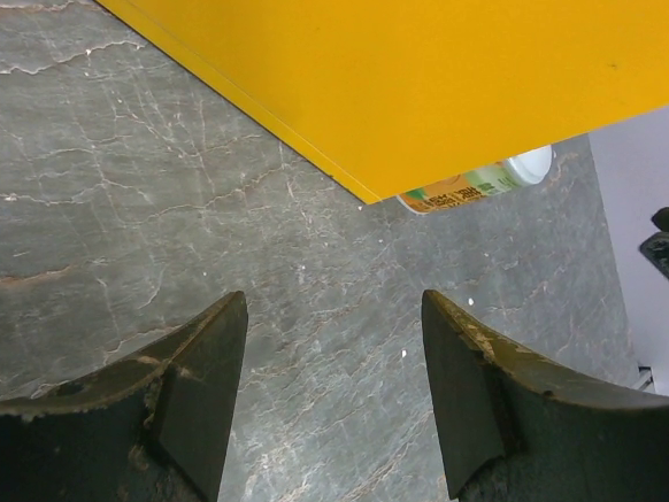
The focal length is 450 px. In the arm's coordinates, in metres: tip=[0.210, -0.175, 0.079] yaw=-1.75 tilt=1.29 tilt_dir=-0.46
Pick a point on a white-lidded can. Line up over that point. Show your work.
White-lidded can: at (524, 169)
Going straight down, the gripper lands at: (217, 321)
Offset right in the image ≈ 0.144 m
Offset up in the image ≈ 0.092 m
Image right, in the arm's axes = (cos(yaw), sin(yaw)) = (cos(-1.75), sin(-1.75)) = (-0.178, -0.984)
Image up, in the arm's axes = (-sin(yaw), cos(yaw)) = (0.984, -0.178)
Move = offset right * image right + offset up * image up = 0.144 * (-0.178, -0.984) + 0.092 * (0.984, -0.178) = (0.065, -0.158) m
New position = tip + move = (0.210, -0.175) + (0.065, -0.158) = (0.275, -0.333) m
Length of the move = sqrt(0.065^2 + (-0.158)^2) = 0.171 m
Lined up before the move (within 0.02 m)? 0.171 >= 0.02, so no
